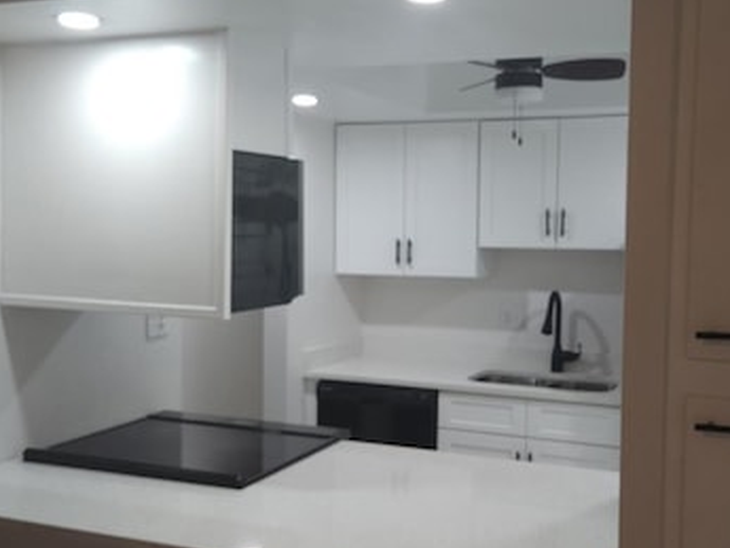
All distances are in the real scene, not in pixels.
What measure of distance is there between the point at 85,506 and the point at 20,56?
1200mm

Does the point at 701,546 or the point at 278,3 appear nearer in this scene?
the point at 701,546

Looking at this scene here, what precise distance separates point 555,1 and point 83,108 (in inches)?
48.2

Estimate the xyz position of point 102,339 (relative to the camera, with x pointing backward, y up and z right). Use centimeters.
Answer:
(-270, -20, -81)

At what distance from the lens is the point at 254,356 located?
4090mm

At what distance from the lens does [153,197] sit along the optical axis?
2.16m

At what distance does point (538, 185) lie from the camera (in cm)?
426

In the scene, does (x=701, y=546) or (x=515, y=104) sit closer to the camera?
(x=701, y=546)

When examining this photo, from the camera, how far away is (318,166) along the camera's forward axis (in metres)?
4.60

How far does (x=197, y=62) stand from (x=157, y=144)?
0.75 ft

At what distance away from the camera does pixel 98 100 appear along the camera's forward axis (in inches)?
87.2

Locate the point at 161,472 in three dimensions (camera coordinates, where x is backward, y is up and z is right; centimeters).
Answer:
(-227, -52, -53)

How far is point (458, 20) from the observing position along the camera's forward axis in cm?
199

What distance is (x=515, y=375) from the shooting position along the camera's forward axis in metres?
4.56

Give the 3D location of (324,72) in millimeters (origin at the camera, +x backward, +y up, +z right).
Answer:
(-3250, 764, -150)

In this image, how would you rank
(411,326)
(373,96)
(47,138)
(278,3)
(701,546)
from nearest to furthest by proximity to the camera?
(701,546), (278,3), (47,138), (373,96), (411,326)

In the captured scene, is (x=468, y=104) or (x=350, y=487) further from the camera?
(x=468, y=104)

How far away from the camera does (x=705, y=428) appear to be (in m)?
1.49

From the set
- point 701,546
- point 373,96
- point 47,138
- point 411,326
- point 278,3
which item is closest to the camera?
point 701,546

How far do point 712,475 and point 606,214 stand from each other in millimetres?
2783

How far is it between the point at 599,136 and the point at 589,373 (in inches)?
49.5

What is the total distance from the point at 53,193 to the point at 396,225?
2.52 metres

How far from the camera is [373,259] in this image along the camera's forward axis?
470cm
